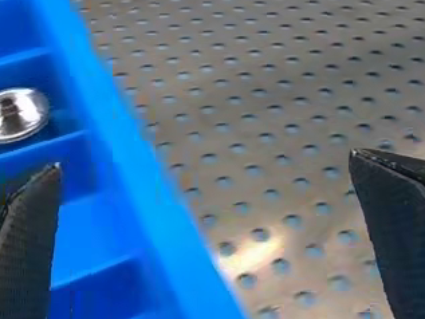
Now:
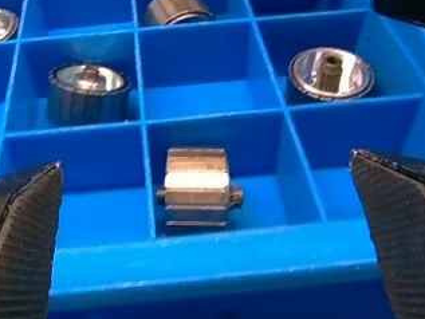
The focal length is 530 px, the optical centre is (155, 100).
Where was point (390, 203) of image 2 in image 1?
on the gripper
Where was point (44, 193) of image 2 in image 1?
on the gripper
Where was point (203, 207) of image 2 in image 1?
out of view
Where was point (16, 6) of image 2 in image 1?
out of view
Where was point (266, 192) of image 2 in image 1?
out of view
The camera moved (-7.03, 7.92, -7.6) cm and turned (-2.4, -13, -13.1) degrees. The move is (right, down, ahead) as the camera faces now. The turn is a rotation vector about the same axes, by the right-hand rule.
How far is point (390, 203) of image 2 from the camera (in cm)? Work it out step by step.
Match in image 1: it moves with the camera, so can't triangulate
Estimated depth ≈ 9.0 cm
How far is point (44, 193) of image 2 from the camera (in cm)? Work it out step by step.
Match in image 1: it moves with the camera, so can't triangulate
Estimated depth ≈ 9.7 cm
